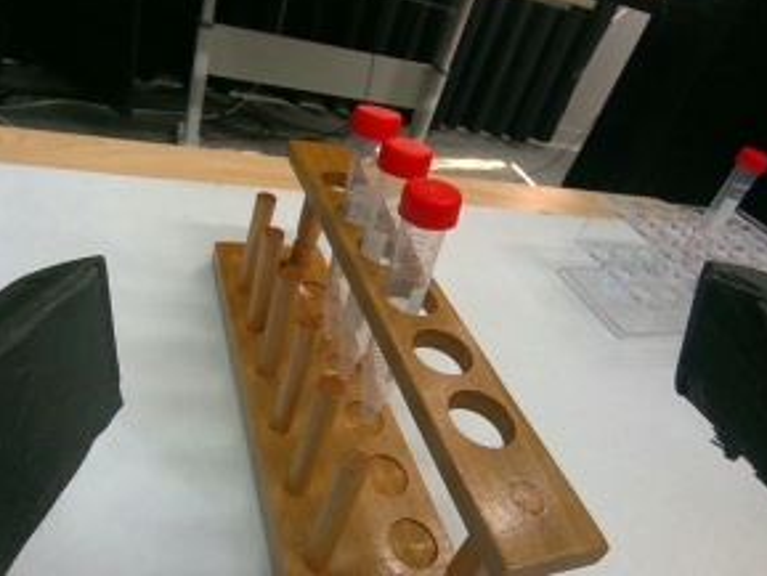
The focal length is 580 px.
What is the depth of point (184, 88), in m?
2.20
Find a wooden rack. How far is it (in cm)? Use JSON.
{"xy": [335, 476], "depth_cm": 17.7}
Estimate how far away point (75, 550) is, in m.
0.20
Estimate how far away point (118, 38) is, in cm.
151.8
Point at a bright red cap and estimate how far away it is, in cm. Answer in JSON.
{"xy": [407, 155], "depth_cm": 22.4}
